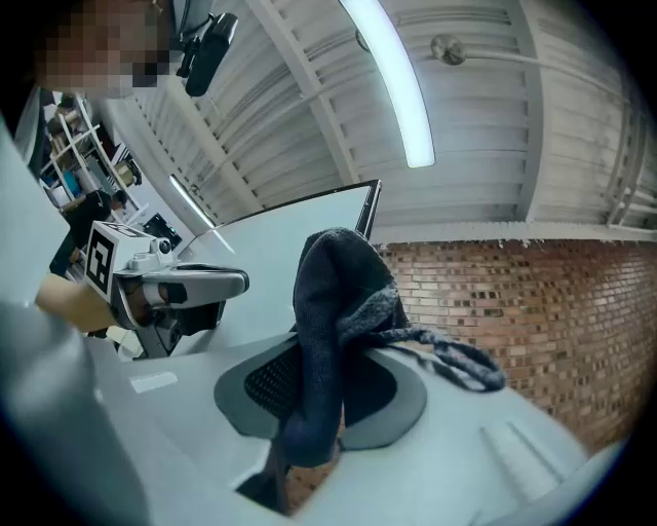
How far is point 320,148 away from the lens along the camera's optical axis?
50.57 inches

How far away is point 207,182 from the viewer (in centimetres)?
211.3

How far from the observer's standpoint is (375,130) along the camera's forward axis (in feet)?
3.260

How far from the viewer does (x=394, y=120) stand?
0.882 m

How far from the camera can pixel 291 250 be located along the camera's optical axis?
0.744 ft

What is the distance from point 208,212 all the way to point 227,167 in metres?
1.570

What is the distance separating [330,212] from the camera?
26.8cm

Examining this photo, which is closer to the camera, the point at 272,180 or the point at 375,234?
the point at 375,234

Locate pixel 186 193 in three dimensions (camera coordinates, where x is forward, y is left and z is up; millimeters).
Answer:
(1881, 2181, 1033)

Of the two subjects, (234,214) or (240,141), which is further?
(234,214)

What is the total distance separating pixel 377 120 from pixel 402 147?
11.51 inches

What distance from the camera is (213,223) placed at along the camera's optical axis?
7.595ft

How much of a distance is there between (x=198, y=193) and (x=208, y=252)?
2.209m

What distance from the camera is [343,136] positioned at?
3.593 ft

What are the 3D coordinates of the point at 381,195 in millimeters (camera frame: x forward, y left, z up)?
(1411, -565, 618)

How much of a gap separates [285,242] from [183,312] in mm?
178

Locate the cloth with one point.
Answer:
(332, 307)

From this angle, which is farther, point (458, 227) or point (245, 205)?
point (245, 205)
